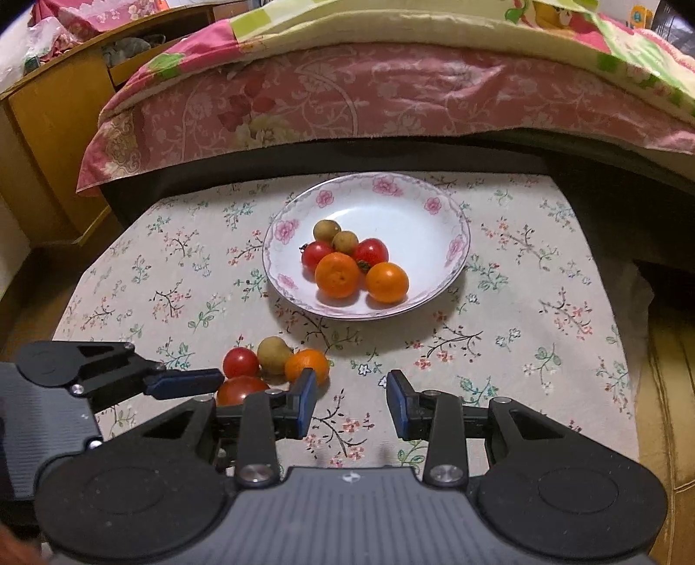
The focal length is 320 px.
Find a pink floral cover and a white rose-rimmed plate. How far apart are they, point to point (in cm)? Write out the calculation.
Pink floral cover: at (369, 95), depth ≈ 29.8 cm
White rose-rimmed plate: at (451, 226), depth ≈ 27.0 cm
Offset in the image plane ≈ 17.0 cm
Depth offset = 29.8 − 27.0 = 2.8 cm
Total distance = √(offset in the image plane² + depth offset²) = √(17.0² + 2.8²) = 17.2 cm
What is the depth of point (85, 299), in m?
0.327
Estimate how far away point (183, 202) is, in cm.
39.9
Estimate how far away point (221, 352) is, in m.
0.254
